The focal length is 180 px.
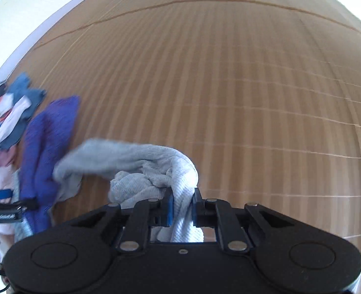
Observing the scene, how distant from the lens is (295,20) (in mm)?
423

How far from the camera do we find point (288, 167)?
237 mm

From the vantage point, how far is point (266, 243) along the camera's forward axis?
0.055 m

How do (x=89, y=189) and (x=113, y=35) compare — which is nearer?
(x=89, y=189)

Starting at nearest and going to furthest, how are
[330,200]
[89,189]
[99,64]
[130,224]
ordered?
[130,224]
[330,200]
[89,189]
[99,64]

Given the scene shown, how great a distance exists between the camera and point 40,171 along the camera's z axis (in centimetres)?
27.5

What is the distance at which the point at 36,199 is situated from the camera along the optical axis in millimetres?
244

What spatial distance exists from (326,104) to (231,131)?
0.214 meters

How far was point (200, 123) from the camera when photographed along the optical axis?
0.985 feet

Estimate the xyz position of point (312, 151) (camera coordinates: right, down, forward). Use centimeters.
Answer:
(21.4, 0.6, 23.8)

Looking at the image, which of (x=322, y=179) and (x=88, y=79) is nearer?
(x=322, y=179)

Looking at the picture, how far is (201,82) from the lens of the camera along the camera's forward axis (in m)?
0.342

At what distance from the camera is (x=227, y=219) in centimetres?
7.7

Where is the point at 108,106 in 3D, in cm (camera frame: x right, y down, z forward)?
(-15.4, -8.7, 36.4)

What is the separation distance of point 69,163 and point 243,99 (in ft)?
1.017

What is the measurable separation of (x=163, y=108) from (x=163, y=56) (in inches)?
6.65

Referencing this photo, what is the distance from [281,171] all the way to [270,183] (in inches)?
1.03
